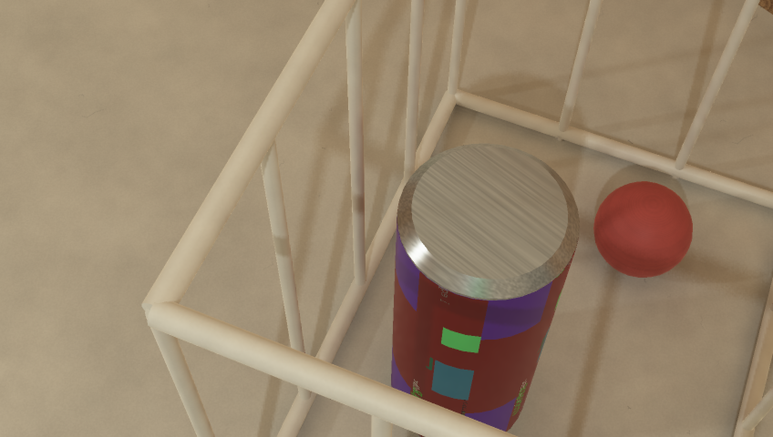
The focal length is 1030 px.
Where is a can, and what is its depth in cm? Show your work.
Pixel: (479, 278)
Edge pixels: (396, 251), (556, 305)
Apparent span = √((556 − 396)² + (305 − 251)²) = 169 px
True span ≈ 5.1 cm
Depth = focal length × true span ÷ apparent span = 1030 × 5.1 ÷ 169 = 31.1 cm
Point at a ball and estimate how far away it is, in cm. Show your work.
Pixel: (643, 229)
Edge pixels: (593, 229), (692, 229)
Apparent span = 692 − 593 = 99 px
True span ≈ 3.9 cm
Depth = focal length × true span ÷ apparent span = 1030 × 3.9 ÷ 99 = 40.6 cm
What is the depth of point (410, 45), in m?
0.38
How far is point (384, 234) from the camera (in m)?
0.44
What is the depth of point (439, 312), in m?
0.30
